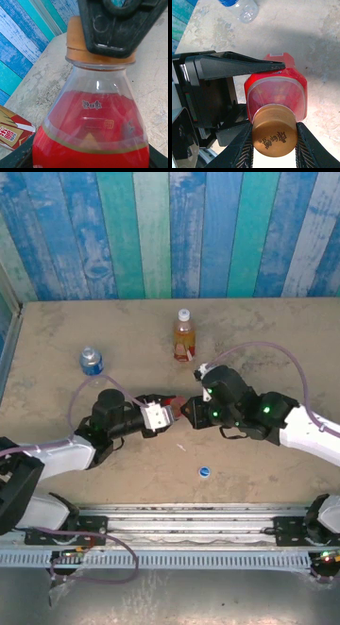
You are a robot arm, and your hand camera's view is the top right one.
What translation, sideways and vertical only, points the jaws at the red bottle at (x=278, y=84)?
Right: 3 mm / up: 19 mm
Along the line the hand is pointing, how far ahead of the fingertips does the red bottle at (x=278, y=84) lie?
33 mm
